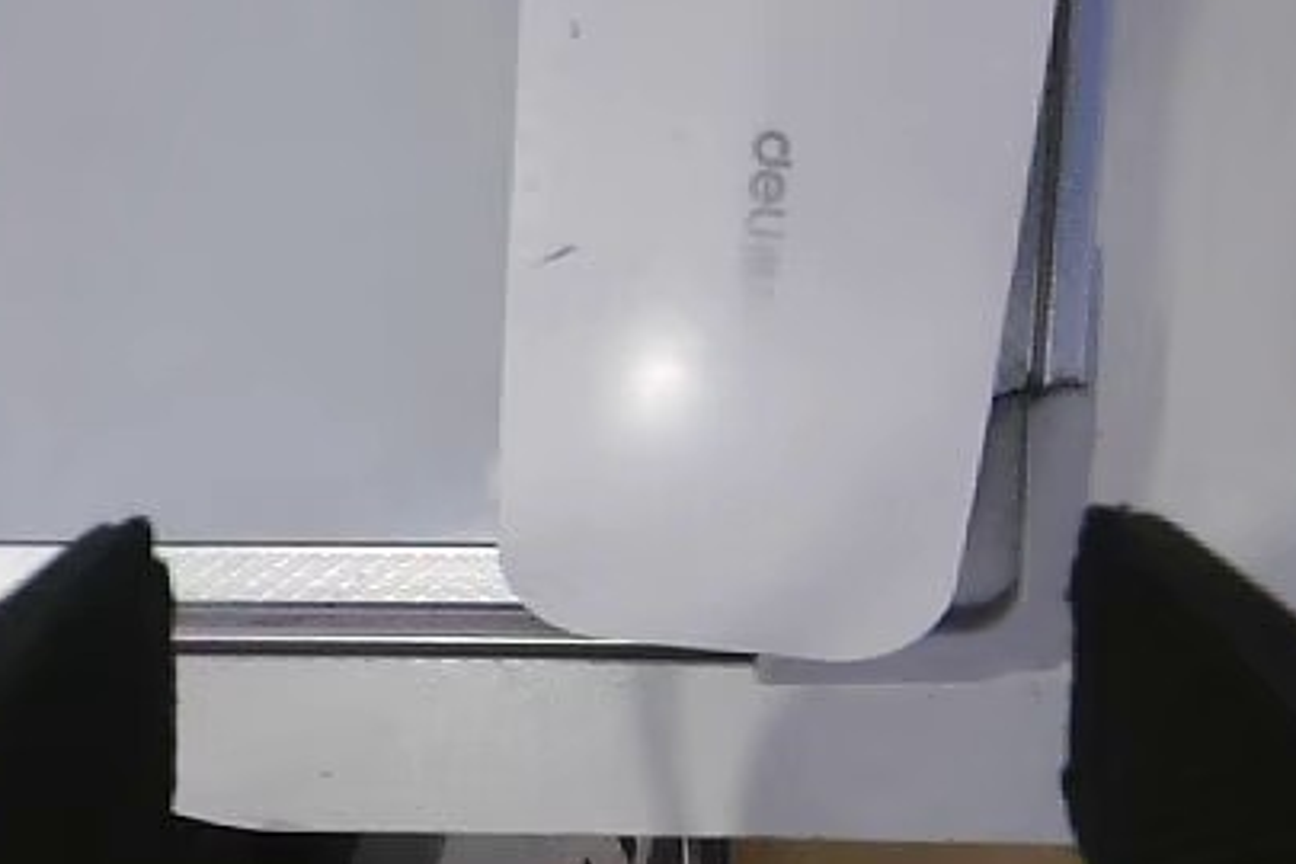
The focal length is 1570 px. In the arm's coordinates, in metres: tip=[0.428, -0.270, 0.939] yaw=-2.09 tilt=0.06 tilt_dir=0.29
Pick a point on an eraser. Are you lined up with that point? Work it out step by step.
Eraser: at (779, 139)
Where the gripper would land: (630, 243)
Gap right in the picture ≈ 0.018 m
Gap up in the picture ≈ 0.013 m
Picture right, in the arm's axes = (cos(yaw), sin(yaw)) = (cos(-2.09), sin(-2.09)) = (-0.496, -0.868)
Picture up, in the arm's axes = (-sin(yaw), cos(yaw)) = (0.868, -0.496)
Move = gap right · picture right + gap up · picture up = 0.018 · (-0.496, -0.868) + 0.013 · (0.868, -0.496) = (0.002, -0.022) m
Goal = tip + move = (0.428, -0.270) + (0.002, -0.022) = (0.430, -0.292) m
Distance to move = √(0.002² + (-0.022)²) = 0.022 m
Lined up (within 0.02 m)? 0.022 ≥ 0.02, so no
